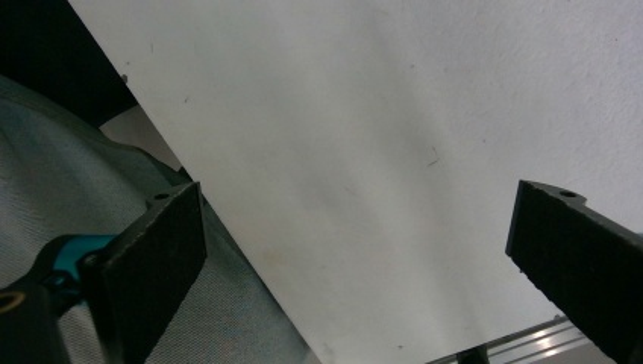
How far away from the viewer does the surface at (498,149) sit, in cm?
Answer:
18.9
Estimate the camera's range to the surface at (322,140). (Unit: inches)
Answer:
7.4
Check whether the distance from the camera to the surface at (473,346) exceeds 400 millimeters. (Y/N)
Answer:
N
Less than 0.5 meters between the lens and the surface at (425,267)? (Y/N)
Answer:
Y
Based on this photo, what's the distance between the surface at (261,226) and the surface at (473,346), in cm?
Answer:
17.9
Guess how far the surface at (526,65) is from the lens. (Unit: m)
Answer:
0.172
